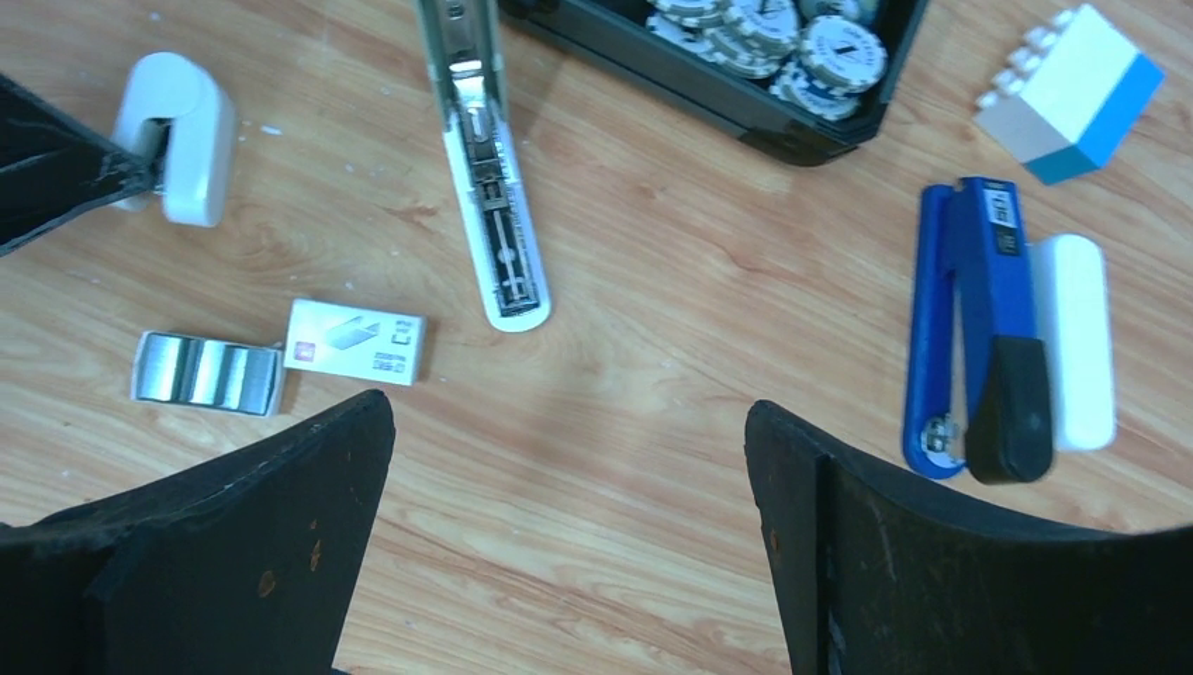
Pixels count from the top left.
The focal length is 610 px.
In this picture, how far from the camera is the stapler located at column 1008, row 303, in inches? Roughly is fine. 11in
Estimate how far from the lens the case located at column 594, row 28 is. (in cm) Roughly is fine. 26cm
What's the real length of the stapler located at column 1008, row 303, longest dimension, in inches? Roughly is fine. 6in
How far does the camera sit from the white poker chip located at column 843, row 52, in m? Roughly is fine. 0.27m
